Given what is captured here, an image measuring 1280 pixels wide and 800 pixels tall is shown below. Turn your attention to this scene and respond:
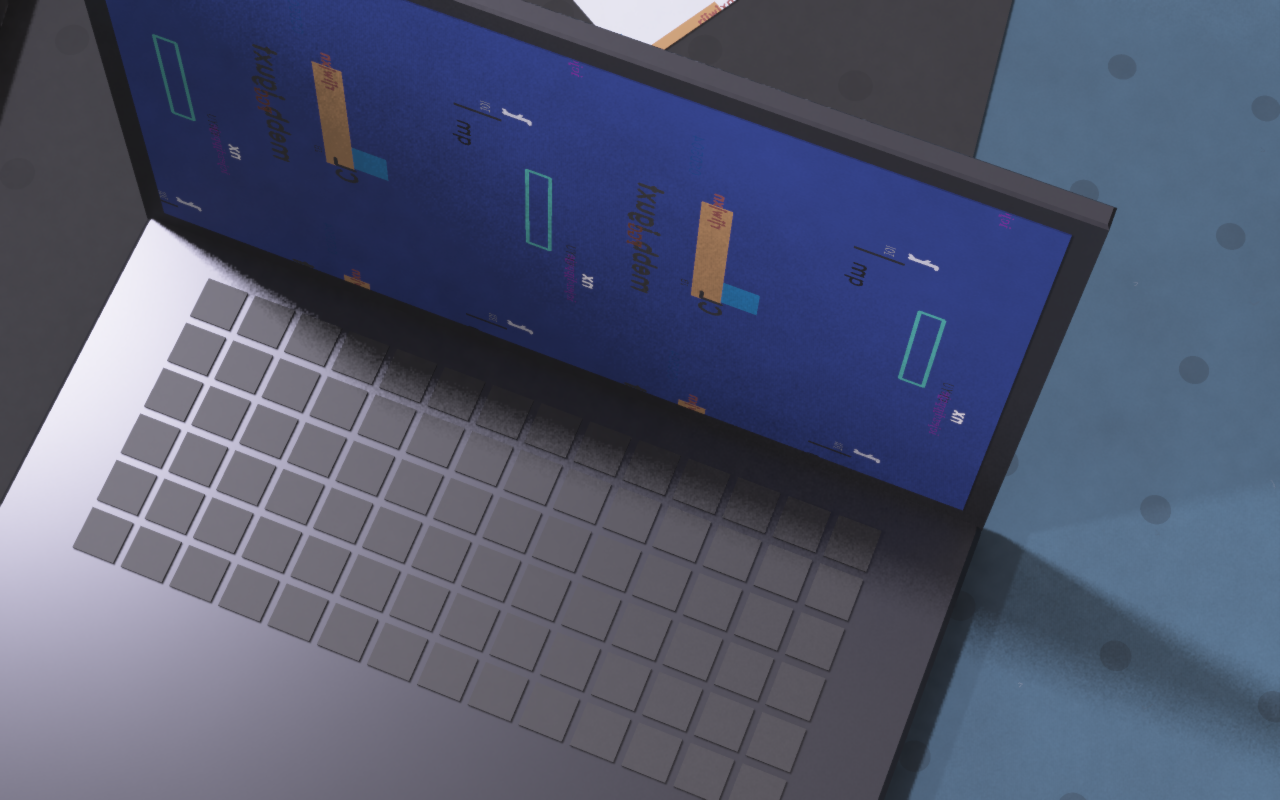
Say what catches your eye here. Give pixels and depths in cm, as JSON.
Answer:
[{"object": "laptop", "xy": [512, 421], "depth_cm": 81.3}]

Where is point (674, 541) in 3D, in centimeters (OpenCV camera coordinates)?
(1.2, 5.0, 79.6)

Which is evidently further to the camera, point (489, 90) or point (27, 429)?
point (27, 429)

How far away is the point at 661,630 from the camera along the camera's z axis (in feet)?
2.576

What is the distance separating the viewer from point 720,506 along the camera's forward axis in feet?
2.630

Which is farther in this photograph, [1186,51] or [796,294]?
[1186,51]

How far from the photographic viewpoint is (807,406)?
771mm

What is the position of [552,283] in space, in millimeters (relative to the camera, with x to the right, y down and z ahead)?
(-30, -39, 766)

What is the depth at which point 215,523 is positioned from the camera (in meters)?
0.801

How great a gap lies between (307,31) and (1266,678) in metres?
0.397

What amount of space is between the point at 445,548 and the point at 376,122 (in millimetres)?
160

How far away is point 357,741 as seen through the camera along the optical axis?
77.4 centimetres

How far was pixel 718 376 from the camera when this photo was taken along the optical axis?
0.777m

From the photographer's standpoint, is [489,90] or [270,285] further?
[270,285]

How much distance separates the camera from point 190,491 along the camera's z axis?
2.640 feet

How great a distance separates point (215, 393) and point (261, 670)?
10.4cm

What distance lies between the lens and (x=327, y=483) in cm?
80.6

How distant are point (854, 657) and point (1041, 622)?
0.232ft
